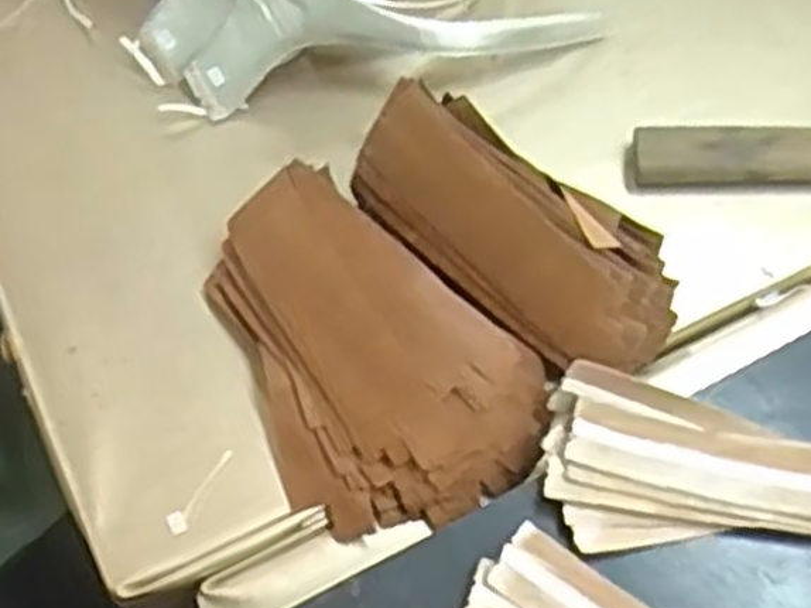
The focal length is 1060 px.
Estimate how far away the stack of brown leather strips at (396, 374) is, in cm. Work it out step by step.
Endpoints: (227, 224), (520, 481)
True size ≈ 14.0 cm
Apparent size = √((520 − 227)² + (481 − 224)²) = 390 px
Depth = focal length × true size / apparent size = 1060 × 14.0 / 390 = 38.1 cm
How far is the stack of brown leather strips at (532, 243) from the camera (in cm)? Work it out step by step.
Endpoints: (367, 134), (664, 341)
True size ≈ 13.8 cm
Apparent size = √((664 − 367)² + (341 − 134)²) = 362 px
Depth = focal length × true size / apparent size = 1060 × 13.8 / 362 = 40.4 cm
